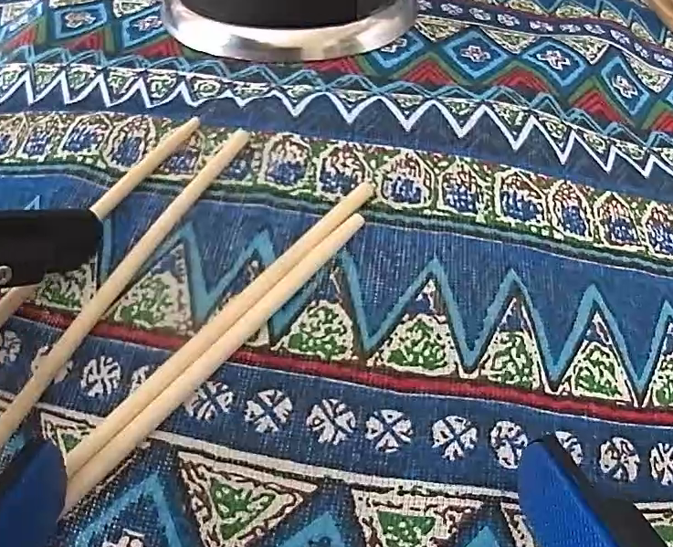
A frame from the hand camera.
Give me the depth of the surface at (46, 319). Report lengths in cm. 13.7 cm.
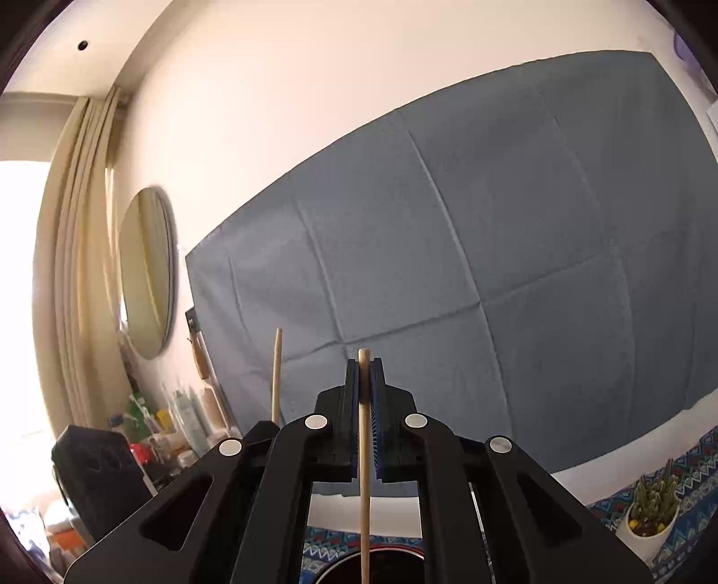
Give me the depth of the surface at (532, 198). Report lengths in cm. 28.0 cm.
